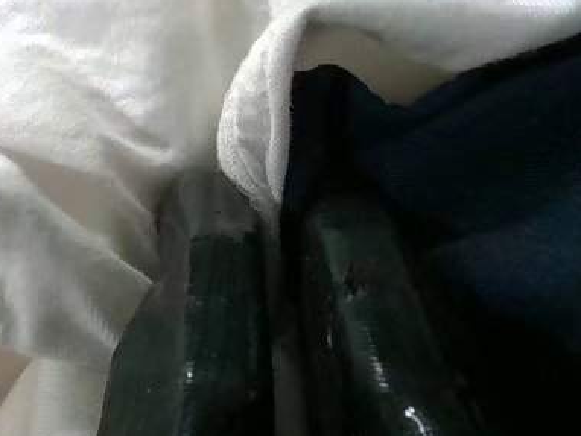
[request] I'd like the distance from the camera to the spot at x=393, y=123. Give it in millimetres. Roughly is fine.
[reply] The spot at x=393, y=123 sits about 82 millimetres away.
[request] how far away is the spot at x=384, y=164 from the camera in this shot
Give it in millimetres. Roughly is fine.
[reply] Close to 82 millimetres.
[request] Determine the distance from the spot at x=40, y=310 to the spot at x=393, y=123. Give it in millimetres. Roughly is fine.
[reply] It comes to 50 millimetres.
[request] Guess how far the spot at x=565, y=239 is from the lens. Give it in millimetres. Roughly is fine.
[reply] About 72 millimetres.
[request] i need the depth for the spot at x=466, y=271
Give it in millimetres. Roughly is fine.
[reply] 75 millimetres.
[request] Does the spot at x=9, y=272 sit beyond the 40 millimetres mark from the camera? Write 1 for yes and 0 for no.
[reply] 1
